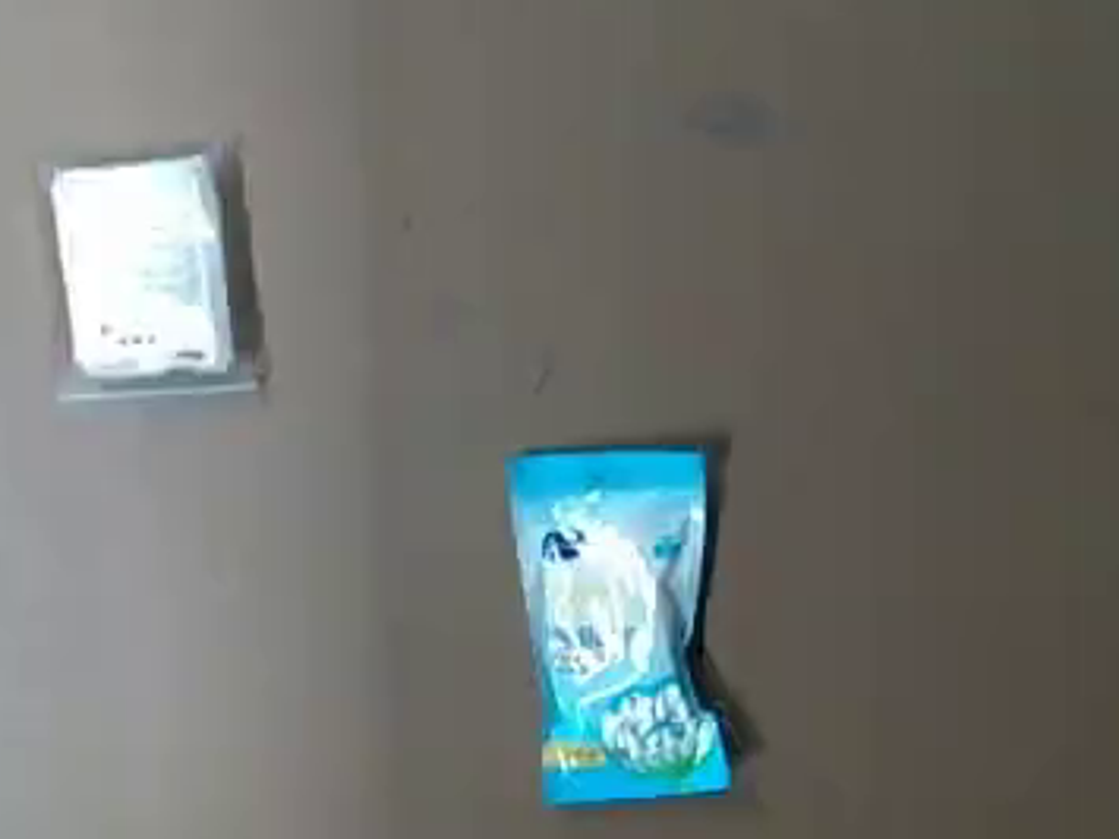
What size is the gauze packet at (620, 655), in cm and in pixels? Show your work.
Real size ≈ 17.3 cm
Opposite edges: (606, 451), (631, 800)
Apparent size = √((631 - 606)² + (800 - 451)²) = 350 px
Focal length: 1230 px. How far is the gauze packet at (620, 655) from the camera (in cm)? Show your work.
Distance from the camera = focal length · real size / apparent size = 1230 · 17.3 / 350 = 60.8 cm
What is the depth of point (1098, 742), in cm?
60.9
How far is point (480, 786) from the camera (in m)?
0.61
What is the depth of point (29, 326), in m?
0.59
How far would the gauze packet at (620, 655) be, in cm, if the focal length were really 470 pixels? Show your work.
Distance from the camera = focal length · real size / apparent size = 470 · 17.3 / 350 = 23.2 cm
